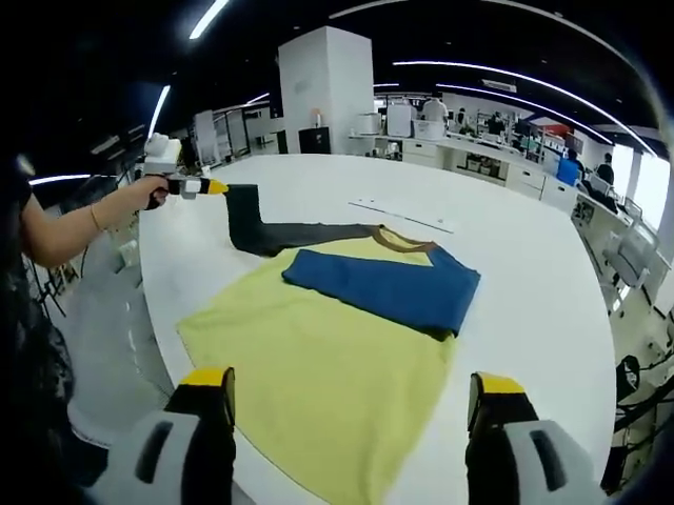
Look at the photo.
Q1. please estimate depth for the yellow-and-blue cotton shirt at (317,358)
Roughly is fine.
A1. 10 inches

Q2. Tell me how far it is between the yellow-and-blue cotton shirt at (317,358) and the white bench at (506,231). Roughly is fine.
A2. 21 inches

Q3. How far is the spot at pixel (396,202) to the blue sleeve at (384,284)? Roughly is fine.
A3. 14 inches

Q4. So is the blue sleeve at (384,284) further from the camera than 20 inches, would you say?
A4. No

